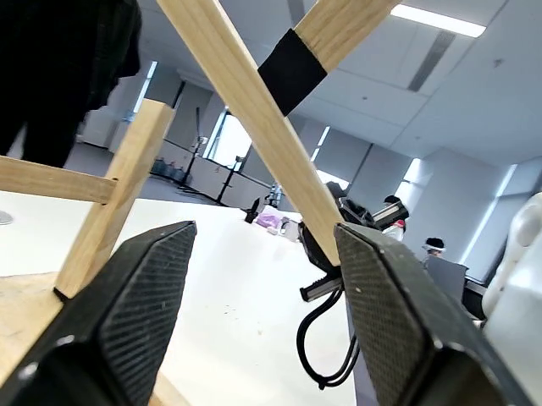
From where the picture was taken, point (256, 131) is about 157 mm away.
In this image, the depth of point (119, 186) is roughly 258 mm.
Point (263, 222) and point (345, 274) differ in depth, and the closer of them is point (345, 274).
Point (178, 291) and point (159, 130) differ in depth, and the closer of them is point (178, 291).
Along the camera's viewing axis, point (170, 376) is 245 mm out.
